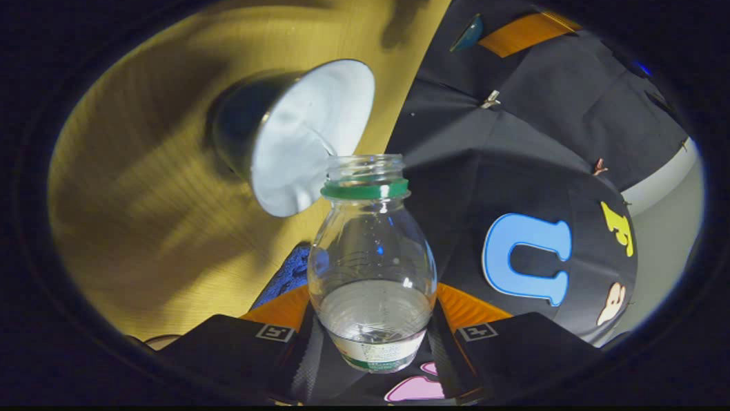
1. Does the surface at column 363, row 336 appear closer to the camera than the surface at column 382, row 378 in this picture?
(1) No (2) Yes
(2) Yes
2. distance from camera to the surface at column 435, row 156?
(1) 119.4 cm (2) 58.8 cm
(2) 58.8 cm
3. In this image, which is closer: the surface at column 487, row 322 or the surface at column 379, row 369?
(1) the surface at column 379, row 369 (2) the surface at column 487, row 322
(2) the surface at column 487, row 322
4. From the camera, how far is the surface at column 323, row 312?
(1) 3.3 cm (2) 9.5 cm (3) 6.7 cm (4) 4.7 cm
(2) 9.5 cm
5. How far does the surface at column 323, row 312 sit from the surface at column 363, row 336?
2.3 cm
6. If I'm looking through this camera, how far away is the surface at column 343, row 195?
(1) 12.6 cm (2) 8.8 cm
(2) 8.8 cm
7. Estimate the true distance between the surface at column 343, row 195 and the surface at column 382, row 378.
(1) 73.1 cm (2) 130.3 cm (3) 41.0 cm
(3) 41.0 cm
